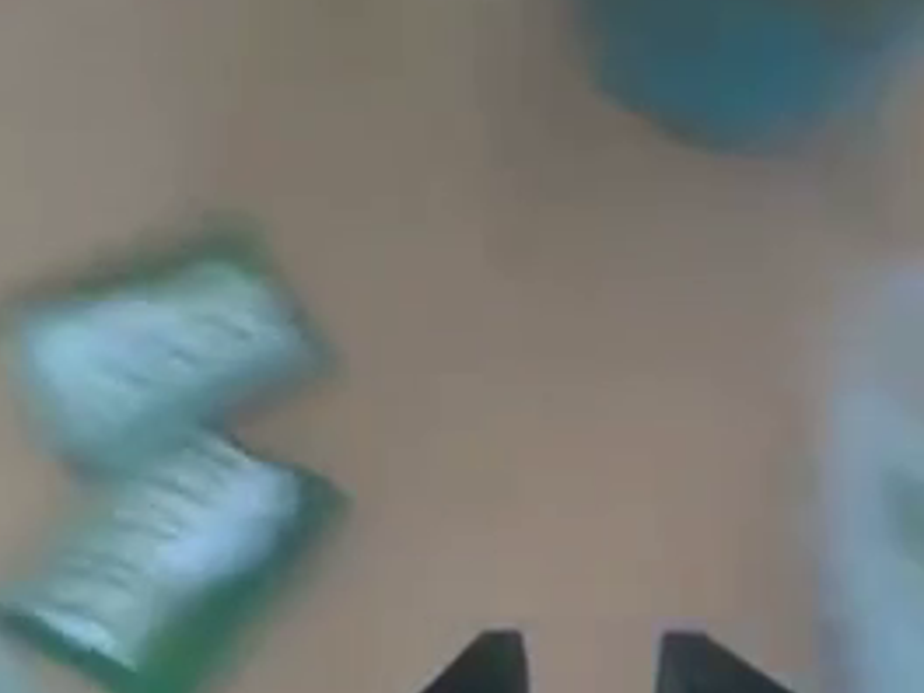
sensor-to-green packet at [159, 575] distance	8 inches.
